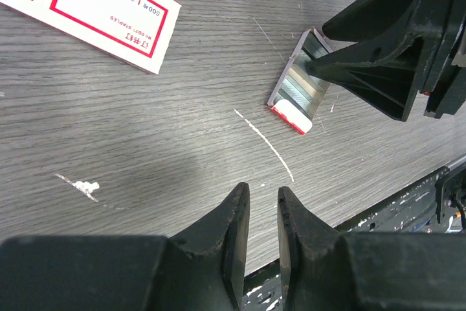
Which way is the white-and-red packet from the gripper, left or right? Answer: left
